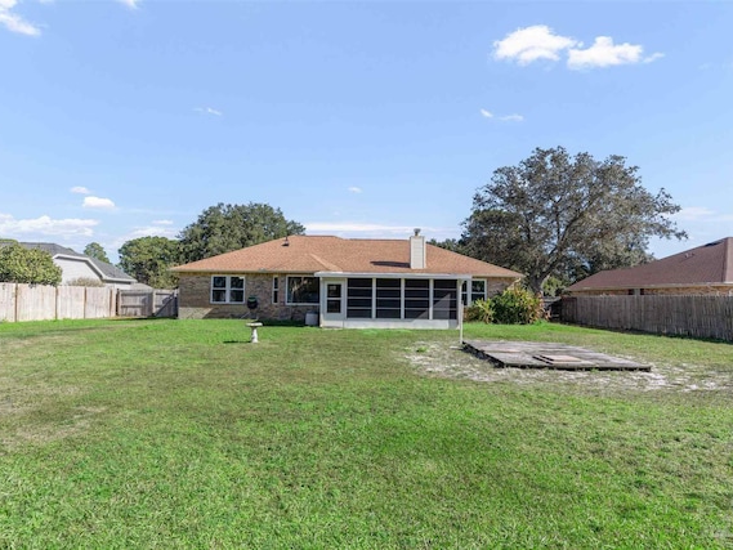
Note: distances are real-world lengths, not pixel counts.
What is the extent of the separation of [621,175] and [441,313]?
65.8 ft

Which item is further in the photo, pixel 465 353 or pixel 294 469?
pixel 465 353

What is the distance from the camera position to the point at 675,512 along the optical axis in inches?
127

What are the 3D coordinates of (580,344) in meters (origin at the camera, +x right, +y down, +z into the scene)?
(6.11, 1.99, 13.33)

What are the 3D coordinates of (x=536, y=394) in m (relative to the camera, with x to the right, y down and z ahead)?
(2.41, 1.70, 6.59)

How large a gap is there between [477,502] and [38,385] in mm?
6744

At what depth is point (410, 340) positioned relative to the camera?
13858 mm

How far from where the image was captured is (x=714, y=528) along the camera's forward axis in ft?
9.93

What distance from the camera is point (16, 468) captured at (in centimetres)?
370

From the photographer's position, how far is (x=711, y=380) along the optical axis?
8032 mm

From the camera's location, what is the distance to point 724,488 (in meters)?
3.60

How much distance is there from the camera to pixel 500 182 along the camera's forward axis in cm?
3381

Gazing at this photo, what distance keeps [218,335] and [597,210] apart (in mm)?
27088

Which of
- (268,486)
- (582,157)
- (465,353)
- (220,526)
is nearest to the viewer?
(220,526)

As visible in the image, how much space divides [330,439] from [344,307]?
1446 centimetres

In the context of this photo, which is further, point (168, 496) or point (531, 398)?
point (531, 398)

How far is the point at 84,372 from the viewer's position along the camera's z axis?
781cm

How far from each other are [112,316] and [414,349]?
2108 cm

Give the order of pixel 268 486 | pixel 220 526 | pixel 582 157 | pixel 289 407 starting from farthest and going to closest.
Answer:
pixel 582 157, pixel 289 407, pixel 268 486, pixel 220 526

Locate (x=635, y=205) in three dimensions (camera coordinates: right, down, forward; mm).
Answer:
(18160, -4692, 31593)

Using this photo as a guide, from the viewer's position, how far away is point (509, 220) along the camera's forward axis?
3326cm

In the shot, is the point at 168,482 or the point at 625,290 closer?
the point at 168,482

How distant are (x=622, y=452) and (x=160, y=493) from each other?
3989mm
